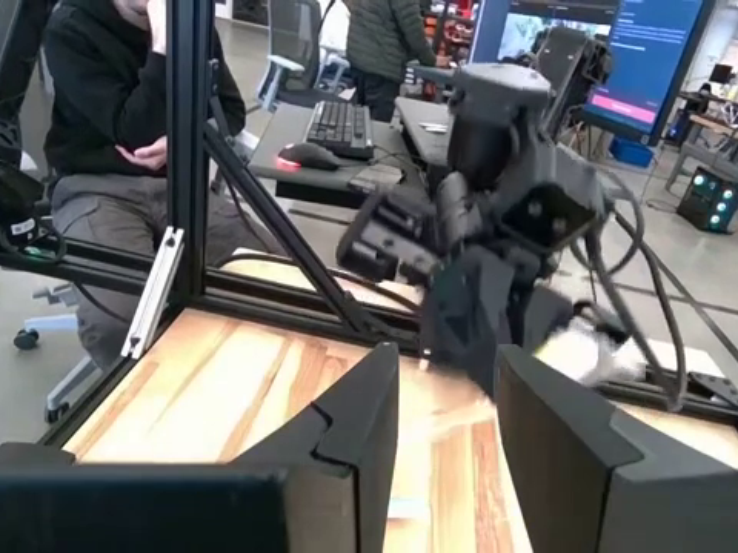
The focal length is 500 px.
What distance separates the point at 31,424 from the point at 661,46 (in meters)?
1.720

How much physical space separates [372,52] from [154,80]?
162.0cm

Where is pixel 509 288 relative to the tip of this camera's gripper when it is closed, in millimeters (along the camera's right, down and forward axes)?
(59, -13, 158)

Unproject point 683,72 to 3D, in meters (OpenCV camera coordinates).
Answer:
(0.483, -0.313, 0.734)

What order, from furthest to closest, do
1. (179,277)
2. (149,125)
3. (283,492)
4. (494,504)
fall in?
(149,125), (179,277), (494,504), (283,492)

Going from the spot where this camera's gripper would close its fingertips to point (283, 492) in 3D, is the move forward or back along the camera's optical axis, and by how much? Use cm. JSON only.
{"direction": "back", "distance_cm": 7.3}

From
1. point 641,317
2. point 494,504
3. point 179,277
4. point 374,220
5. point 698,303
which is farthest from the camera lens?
point 698,303

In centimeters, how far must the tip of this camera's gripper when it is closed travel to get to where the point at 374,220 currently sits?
17.3

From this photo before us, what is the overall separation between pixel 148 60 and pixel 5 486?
1.313 meters

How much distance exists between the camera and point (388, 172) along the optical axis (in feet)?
3.378

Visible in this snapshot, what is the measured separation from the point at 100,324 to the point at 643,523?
1.032 metres

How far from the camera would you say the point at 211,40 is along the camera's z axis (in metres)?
0.501

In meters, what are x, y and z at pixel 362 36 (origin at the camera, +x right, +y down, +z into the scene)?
(-0.031, -1.223, 2.547)

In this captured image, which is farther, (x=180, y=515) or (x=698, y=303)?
(x=698, y=303)

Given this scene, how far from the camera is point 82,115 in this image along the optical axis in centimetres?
127.3

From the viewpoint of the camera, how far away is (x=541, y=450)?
76mm

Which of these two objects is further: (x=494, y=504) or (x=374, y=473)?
(x=494, y=504)

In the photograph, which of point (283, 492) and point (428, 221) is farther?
point (428, 221)

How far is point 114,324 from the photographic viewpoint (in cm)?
89.8

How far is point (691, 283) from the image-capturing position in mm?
3299

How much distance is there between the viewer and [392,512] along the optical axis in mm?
433

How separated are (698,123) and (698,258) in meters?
2.146

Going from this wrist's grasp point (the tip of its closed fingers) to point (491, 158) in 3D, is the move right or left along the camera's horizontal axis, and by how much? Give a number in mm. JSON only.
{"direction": "right", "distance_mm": 63}

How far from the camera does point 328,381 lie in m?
0.567

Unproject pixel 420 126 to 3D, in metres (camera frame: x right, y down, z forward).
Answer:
(0.121, -0.347, 1.156)

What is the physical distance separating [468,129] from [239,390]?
35.8 cm

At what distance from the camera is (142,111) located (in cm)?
122.6
